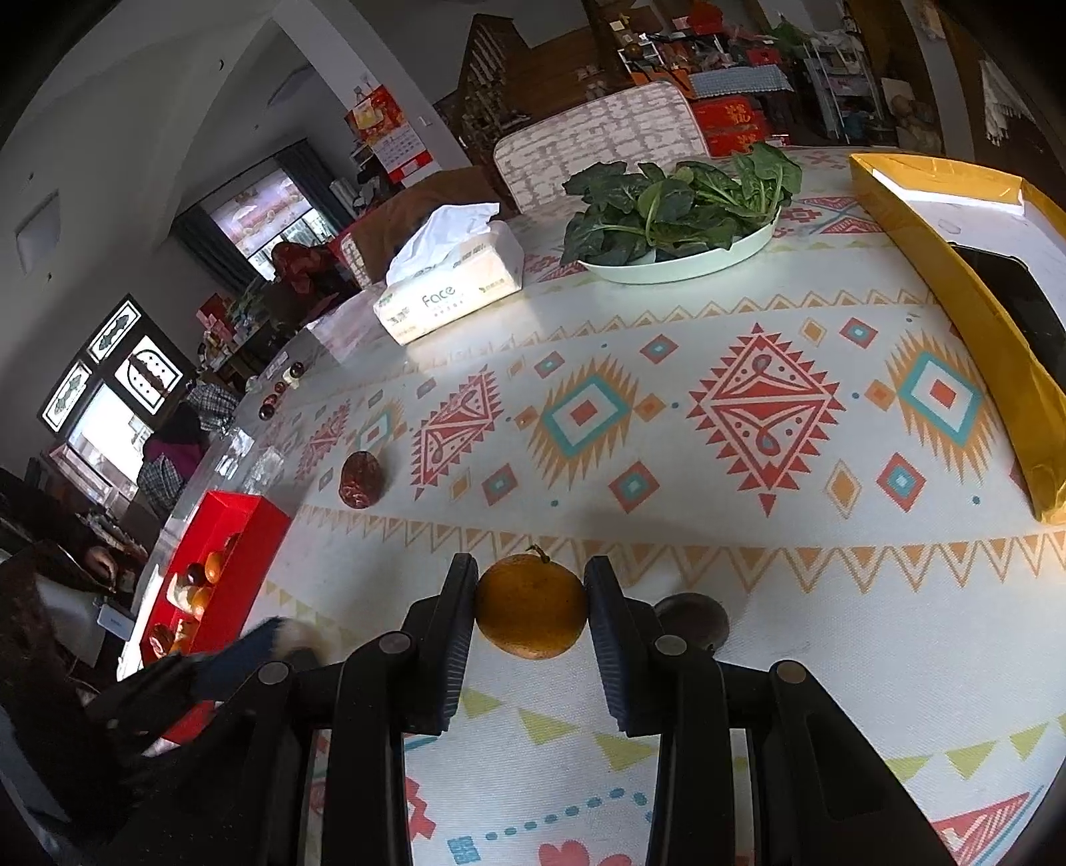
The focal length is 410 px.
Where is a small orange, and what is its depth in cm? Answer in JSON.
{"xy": [532, 610], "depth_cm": 10.7}
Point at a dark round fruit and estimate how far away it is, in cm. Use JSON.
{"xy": [693, 620], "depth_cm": 10.3}
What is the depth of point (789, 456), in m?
0.136
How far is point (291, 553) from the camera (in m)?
0.269
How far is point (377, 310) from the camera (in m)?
0.358
